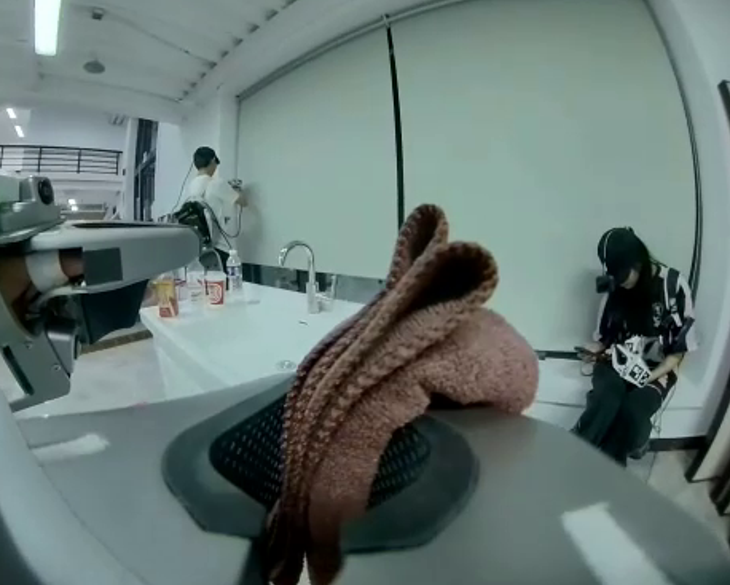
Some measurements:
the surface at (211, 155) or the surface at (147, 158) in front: the surface at (211, 155)
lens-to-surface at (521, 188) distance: 1.1 m
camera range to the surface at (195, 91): 1.8 m
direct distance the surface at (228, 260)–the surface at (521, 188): 1.5 m
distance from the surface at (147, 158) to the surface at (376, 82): 6.0 m
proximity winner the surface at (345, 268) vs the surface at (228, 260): the surface at (228, 260)
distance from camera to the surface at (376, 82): 1.2 m
